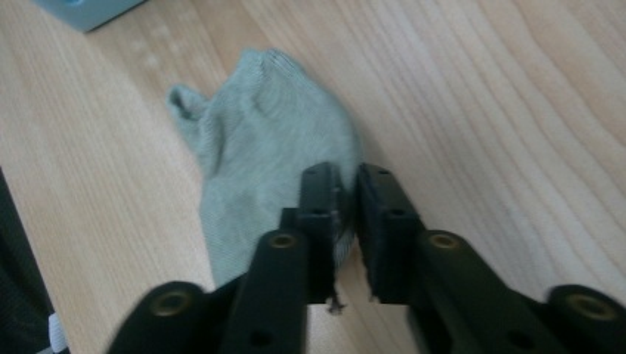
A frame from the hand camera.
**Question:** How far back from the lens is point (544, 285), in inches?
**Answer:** 5 in

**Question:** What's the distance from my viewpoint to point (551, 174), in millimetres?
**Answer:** 129 mm

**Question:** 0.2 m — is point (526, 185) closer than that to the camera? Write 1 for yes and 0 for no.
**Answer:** 1

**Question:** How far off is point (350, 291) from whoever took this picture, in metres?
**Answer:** 0.13 m

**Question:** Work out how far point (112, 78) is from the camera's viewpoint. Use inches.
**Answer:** 6 in

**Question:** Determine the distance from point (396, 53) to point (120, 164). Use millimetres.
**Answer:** 133 mm

